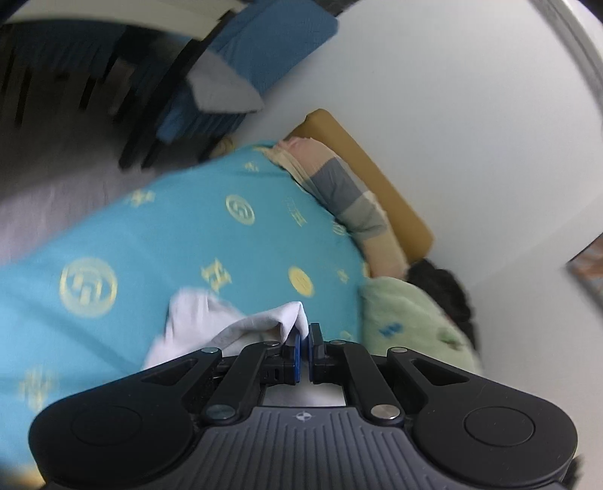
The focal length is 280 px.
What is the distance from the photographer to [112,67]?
38.63 inches

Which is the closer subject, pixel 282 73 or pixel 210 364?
pixel 210 364

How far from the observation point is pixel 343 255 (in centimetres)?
85.1

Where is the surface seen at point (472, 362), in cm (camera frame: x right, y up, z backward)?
(41.5, -24.9, -57.1)

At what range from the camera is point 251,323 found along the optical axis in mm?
127

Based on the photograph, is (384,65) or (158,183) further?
(384,65)

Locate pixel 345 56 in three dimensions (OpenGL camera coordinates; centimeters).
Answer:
(19.2, 95.9, -105.1)

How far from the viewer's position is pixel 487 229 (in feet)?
3.911

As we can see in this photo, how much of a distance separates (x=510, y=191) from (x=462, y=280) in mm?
545

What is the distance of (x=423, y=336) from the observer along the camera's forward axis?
0.603m

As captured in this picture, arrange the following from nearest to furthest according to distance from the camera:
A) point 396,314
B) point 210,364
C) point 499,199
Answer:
1. point 210,364
2. point 396,314
3. point 499,199

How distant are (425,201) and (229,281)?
1100mm

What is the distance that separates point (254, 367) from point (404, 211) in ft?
4.141

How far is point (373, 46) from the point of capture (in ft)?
3.255

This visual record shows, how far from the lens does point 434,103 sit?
1031 millimetres

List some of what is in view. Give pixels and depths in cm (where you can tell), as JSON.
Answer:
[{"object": "striped pillow", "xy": [339, 188], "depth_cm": 91.8}, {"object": "turquoise bed sheet", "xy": [169, 234], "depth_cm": 42.1}, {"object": "white garment", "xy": [211, 320]}, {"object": "tan headboard", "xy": [377, 169], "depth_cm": 118.3}]

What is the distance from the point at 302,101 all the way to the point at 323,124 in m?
0.222

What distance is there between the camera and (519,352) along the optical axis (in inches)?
32.23
